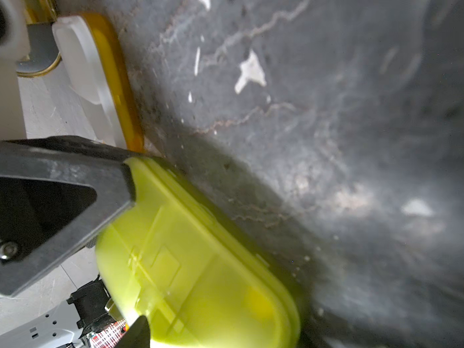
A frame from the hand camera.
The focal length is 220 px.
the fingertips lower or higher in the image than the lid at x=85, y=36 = Lower
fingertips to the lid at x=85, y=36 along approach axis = 0.063 m
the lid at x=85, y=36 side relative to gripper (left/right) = Left
